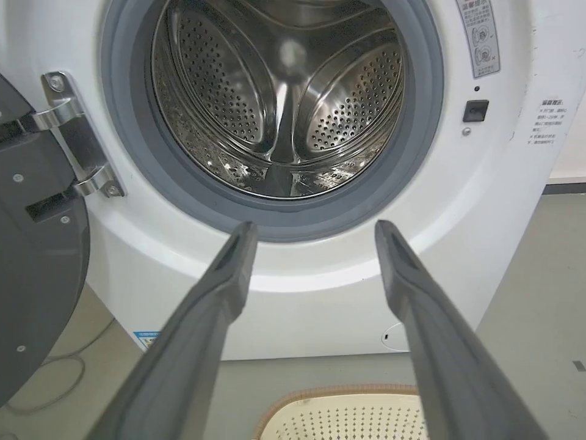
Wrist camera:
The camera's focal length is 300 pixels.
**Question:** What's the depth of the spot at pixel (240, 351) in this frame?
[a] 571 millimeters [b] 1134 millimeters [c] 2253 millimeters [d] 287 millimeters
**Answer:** a

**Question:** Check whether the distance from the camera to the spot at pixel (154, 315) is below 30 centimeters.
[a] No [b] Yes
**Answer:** a

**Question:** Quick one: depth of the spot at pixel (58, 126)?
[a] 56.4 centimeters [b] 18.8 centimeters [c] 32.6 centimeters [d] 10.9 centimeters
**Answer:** c

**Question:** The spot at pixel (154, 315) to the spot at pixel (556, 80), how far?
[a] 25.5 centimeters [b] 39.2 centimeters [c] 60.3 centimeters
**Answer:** c

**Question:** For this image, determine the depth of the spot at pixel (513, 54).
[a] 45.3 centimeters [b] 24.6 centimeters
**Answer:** b

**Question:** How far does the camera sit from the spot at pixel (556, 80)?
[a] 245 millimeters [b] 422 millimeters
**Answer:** a

